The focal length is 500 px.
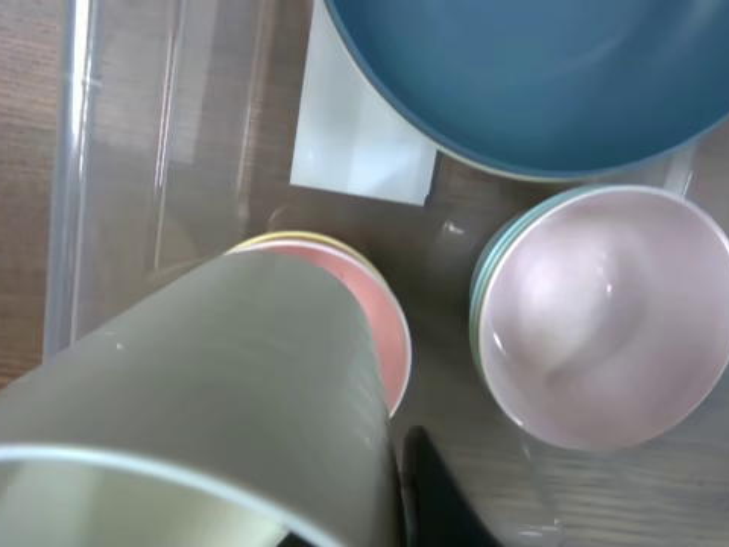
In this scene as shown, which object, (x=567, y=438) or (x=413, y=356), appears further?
(x=413, y=356)

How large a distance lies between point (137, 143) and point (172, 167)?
20mm

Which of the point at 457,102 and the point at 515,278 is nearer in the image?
the point at 457,102

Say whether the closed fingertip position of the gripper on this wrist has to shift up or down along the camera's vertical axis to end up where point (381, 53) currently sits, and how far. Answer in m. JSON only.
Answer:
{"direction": "up", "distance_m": 0.131}

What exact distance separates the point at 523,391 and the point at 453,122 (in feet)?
0.454

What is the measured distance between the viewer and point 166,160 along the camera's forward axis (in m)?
0.254

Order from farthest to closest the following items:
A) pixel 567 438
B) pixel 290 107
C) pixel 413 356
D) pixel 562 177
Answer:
1. pixel 413 356
2. pixel 290 107
3. pixel 567 438
4. pixel 562 177

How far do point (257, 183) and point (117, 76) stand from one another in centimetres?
8.2

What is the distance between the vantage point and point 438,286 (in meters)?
0.272

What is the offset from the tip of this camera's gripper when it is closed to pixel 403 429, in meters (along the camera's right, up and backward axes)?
(0.017, -0.058, -0.195)

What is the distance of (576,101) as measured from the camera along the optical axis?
23.9cm

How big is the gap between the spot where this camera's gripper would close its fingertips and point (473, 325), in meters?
0.148

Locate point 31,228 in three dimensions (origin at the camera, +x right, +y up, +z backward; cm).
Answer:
(-16.8, 2.3, -25.9)

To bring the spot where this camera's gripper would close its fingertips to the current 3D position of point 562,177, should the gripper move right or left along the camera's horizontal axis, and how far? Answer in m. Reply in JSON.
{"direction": "right", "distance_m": 0.078}

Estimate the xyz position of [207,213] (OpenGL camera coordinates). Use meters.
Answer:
(-0.081, 0.031, -0.261)

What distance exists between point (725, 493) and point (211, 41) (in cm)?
41.2

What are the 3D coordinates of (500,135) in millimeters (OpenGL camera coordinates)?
(65, 65, -231)

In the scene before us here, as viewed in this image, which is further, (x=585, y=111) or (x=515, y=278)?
(x=515, y=278)

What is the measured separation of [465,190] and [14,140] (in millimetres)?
226

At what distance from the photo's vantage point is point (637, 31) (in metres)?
0.232

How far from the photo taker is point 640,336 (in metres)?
0.251

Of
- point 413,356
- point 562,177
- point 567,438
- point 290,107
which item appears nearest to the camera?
point 562,177

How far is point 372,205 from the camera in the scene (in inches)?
10.32

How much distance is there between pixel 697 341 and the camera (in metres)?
0.224

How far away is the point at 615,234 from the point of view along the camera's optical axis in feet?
0.813

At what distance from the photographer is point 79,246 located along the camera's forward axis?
262mm

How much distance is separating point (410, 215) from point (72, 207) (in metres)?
0.172
